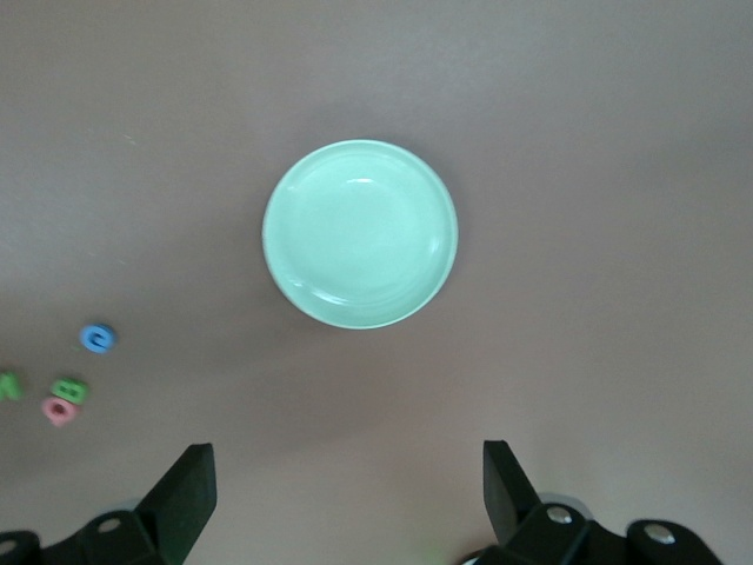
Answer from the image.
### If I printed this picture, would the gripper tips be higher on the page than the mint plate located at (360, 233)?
no

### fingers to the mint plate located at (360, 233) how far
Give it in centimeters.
roughly 34.5 cm

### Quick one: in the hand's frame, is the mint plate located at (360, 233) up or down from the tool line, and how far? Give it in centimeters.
up by 7.6 cm

